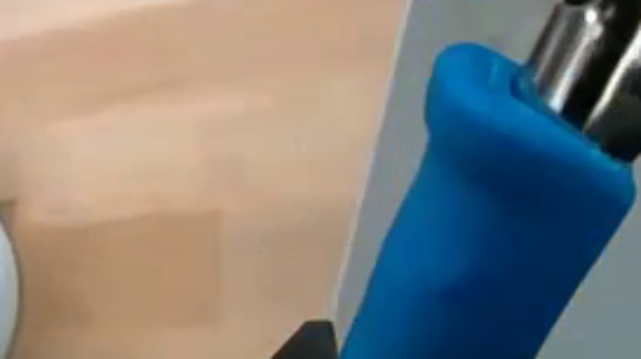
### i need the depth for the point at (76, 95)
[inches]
12.6 in

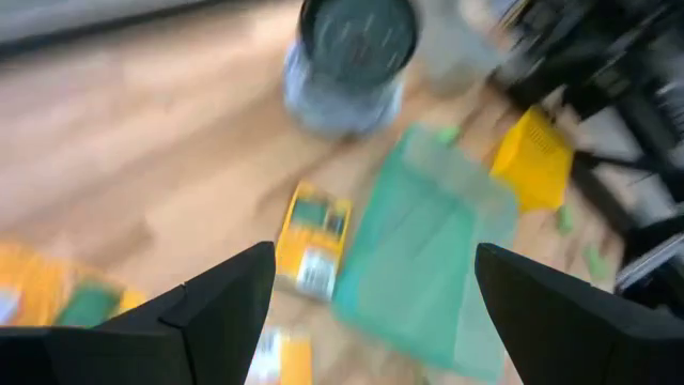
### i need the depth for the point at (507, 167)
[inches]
20.1 in

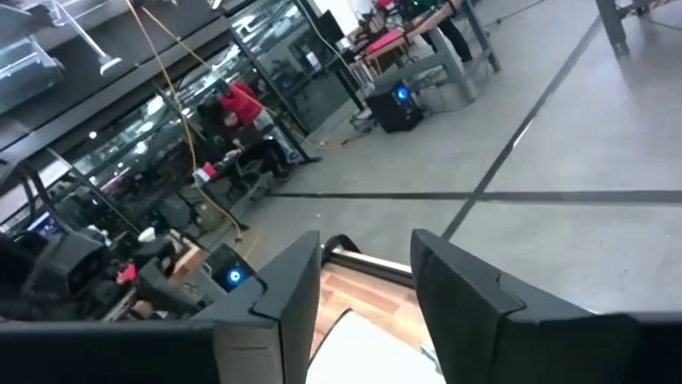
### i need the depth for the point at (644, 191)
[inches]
56.7 in

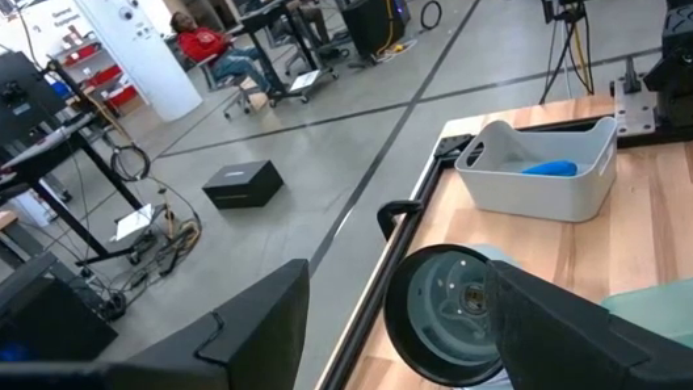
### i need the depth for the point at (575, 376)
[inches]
2.7 in

